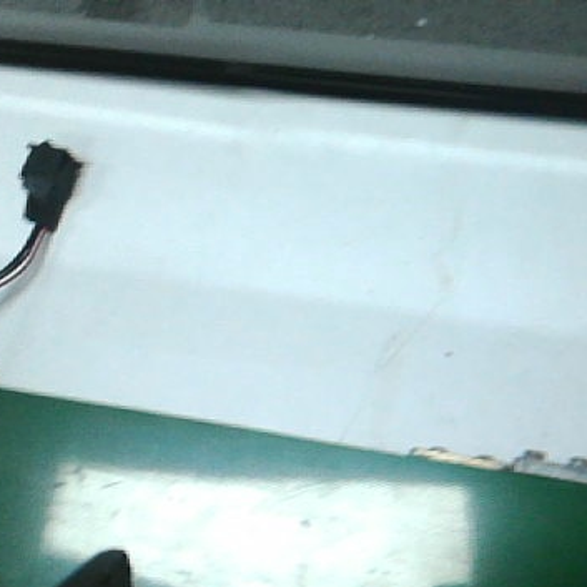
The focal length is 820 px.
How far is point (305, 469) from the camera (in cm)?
26.2
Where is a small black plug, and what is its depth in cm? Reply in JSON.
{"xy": [50, 170], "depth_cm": 37.5}
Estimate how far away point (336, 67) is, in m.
0.375
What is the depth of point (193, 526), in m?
0.262
